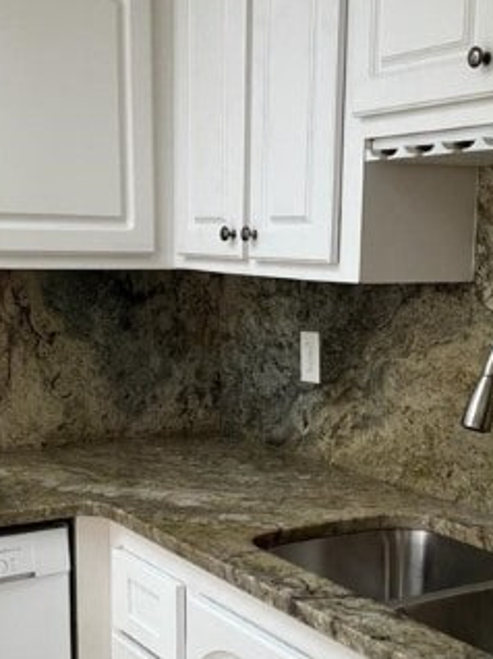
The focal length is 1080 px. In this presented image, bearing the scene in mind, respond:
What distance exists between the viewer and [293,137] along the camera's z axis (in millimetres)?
2093

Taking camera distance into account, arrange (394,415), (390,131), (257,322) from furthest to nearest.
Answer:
(257,322)
(394,415)
(390,131)

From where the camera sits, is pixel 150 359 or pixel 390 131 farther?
pixel 150 359

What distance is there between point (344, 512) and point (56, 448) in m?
0.95

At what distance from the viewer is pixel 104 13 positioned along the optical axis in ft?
7.98

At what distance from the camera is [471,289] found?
2125 millimetres

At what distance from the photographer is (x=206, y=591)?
1870 mm

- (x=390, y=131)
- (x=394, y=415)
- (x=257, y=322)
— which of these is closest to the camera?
(x=390, y=131)

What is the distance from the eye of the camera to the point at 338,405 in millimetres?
2496

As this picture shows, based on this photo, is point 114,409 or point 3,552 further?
point 114,409

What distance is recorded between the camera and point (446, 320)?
2190 mm

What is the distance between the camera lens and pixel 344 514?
207 centimetres

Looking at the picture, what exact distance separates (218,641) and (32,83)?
125cm

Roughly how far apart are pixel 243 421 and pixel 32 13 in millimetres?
1138

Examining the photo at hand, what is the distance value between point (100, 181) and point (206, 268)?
0.31 m

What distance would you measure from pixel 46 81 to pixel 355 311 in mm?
831

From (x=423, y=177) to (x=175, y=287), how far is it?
1049mm

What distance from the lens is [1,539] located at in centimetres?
211

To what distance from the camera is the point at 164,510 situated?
210 cm

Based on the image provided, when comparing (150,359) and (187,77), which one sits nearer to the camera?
(187,77)

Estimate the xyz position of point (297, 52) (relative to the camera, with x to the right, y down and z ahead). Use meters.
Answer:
(0.10, -0.51, 2.07)

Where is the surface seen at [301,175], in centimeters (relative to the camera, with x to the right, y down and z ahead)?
(10, -29, 207)

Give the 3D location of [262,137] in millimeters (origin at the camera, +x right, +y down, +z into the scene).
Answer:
(32, -376, 2194)
